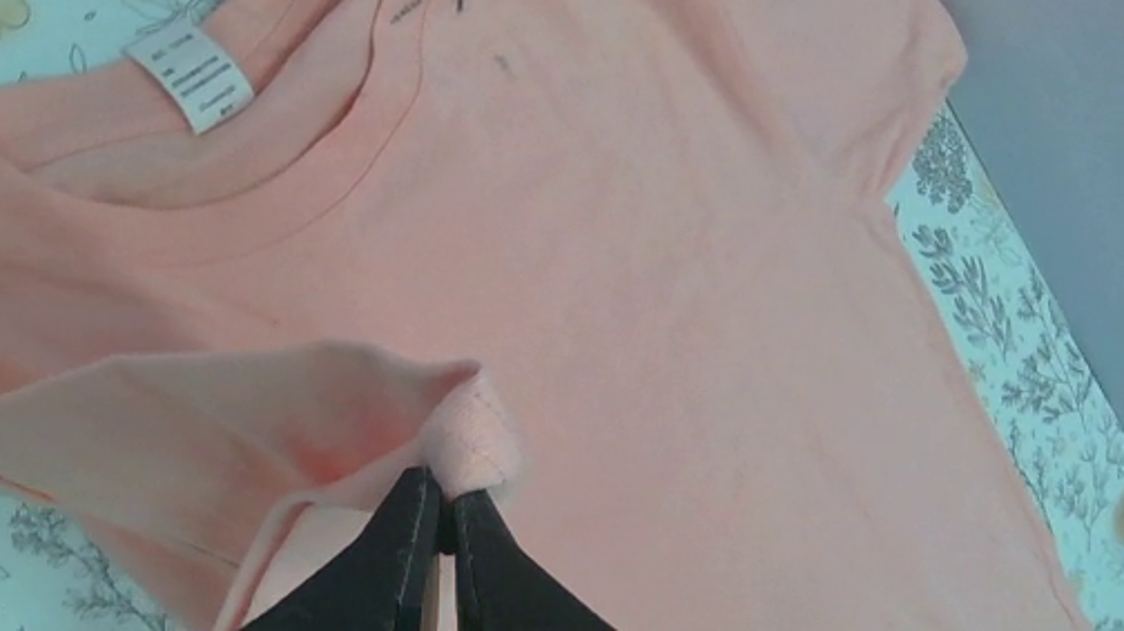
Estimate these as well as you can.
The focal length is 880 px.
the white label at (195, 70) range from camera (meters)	0.286
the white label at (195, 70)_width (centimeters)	2.4
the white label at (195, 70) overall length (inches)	1.3
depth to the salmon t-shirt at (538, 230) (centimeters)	35.1
